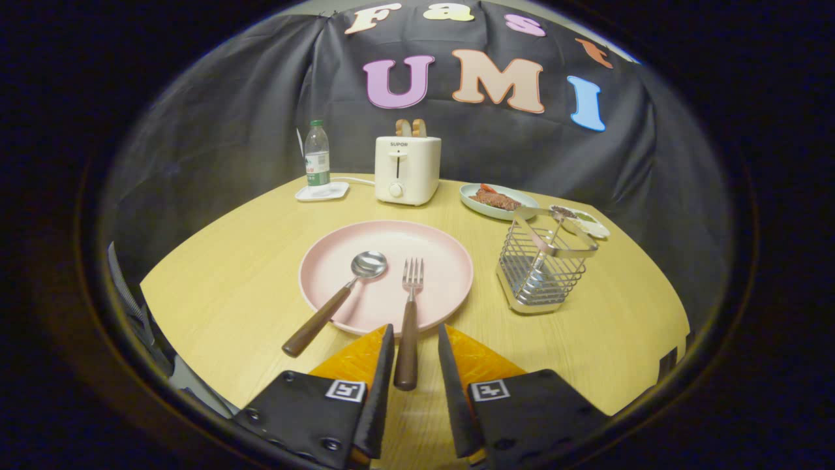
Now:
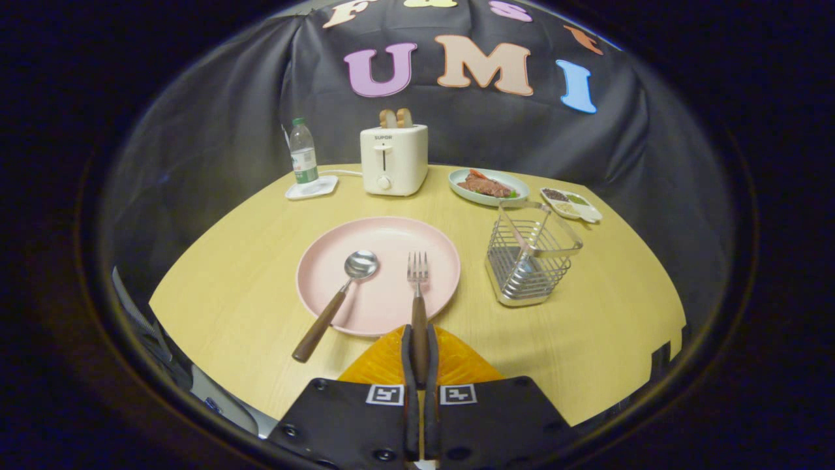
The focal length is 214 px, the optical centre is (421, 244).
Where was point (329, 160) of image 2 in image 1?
[341, 168]
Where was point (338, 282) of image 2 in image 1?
[343, 279]
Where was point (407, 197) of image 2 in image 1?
[418, 206]
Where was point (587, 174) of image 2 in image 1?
[595, 193]
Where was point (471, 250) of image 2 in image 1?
[482, 258]
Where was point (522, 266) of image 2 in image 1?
[534, 275]
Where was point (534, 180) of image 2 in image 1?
[543, 198]
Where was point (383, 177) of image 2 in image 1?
[395, 184]
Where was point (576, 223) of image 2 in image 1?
[584, 238]
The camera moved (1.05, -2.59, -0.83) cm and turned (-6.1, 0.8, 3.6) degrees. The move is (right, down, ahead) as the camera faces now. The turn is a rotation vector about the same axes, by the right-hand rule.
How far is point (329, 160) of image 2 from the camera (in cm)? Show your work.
In image 1: (341, 168)
Lens distortion: too large to triangulate
Depth by eye ~ 82.7 cm
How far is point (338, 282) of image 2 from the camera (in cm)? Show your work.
In image 1: (343, 279)
Lens distortion: too large to triangulate
Depth by eye ~ 25.4 cm
